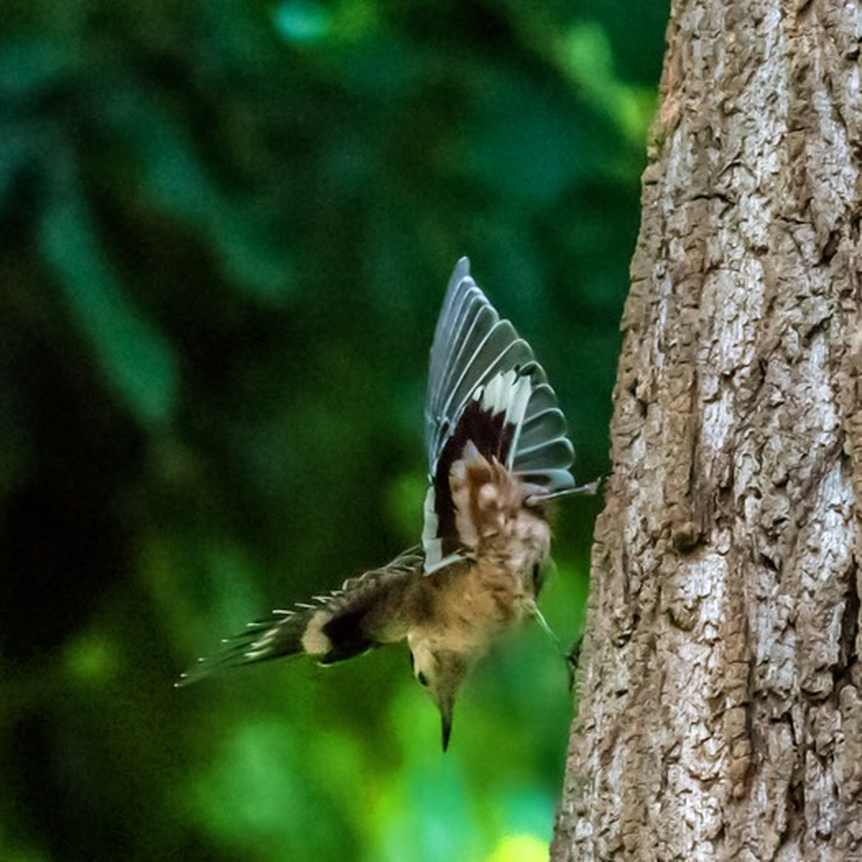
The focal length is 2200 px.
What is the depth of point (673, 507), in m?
0.612
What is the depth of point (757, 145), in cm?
61.5
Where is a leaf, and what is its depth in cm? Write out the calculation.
Position in the image: (107, 306)
Opposite edges: (55, 181), (163, 421)
Apparent size = √((163 − 55)² + (421 − 181)²) = 263 px
Real size ≈ 10.4 cm
Distance from the camera = focal length × real size / apparent size = 2200 × 10.4 / 263 = 87.0 cm
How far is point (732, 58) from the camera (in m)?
0.623
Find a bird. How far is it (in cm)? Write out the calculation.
Position in the image: (458, 520)
Opposite edges: (334, 663), (532, 352)
Apparent size = √((532 − 334)² + (663 − 352)²) = 369 px
Real size ≈ 12.3 cm
Distance from the camera = focal length × real size / apparent size = 2200 × 12.3 / 369 = 73.3 cm
